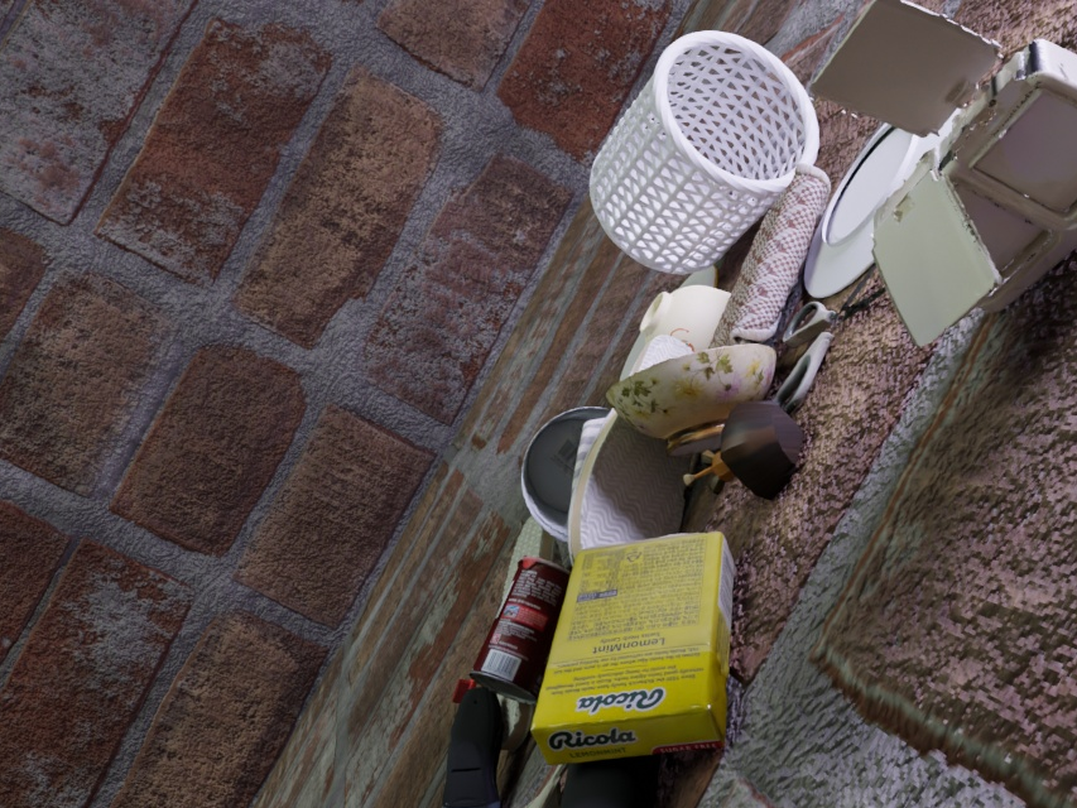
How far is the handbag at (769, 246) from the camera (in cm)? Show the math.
Opposite edges: (811, 164), (738, 343)
Real size across the line of sight: about 17.5 cm
Size in pixels = sqrt((811 - 738)^2 + (343 - 164)^2) = 193 px
Focal length: about 1160 px
Distance from the camera = focal length * real size / size in pixels = 1160 * 17.5 / 193 = 105.2 cm
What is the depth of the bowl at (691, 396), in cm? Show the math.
Opposite edges: (612, 407), (776, 356)
Real size across the line of sight: about 14.2 cm
Size in pixels = sqrt((776 - 612)^2 + (407 - 356)^2) = 172 px
Distance from the camera = focal length * real size / size in pixels = 1160 * 14.2 / 172 = 95.8 cm
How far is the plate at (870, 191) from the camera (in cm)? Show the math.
Opposite edges: (905, 131), (815, 298)
Real size across the line of sight: about 15.9 cm
Size in pixels = sqrt((905 - 815)^2 + (298 - 131)^2) = 190 px
Distance from the camera = focal length * real size / size in pixels = 1160 * 15.9 / 190 = 97.1 cm
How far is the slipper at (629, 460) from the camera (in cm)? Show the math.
Opposite edges: (654, 338), (642, 540)
Real size across the line of sight: about 17.9 cm
Size in pixels = sqrt((654 - 642)^2 + (540 - 338)^2) = 202 px
Distance from the camera = focal length * real size / size in pixels = 1160 * 17.9 / 202 = 102.8 cm
